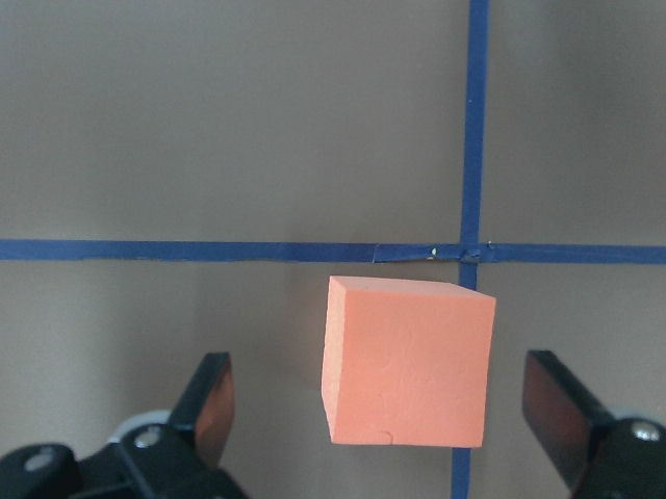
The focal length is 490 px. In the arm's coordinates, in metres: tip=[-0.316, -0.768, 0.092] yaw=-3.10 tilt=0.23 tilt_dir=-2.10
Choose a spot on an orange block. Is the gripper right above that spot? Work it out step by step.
Orange block: at (408, 345)
Where the gripper would land: (363, 346)
Gap right in the picture ≈ 0.018 m
Gap up in the picture ≈ -0.001 m
Picture right, in the arm's axes = (cos(yaw), sin(yaw)) = (cos(-3.10), sin(-3.10)) = (-0.999, -0.042)
Picture up, in the arm's axes = (-sin(yaw), cos(yaw)) = (0.042, -0.999)
Move = gap right × picture right + gap up × picture up = 0.018 × (-0.999, -0.042) + (-0.001) × (0.042, -0.999) = (-0.018, 0.000) m
Target = tip + move = (-0.316, -0.768) + (-0.018, 0.000) = (-0.334, -0.768) m
Length of the move = √((-0.018)² + 0.000²) = 0.018 m
Lined up (within 0.02 m)? 0.018 < 0.02, so yes
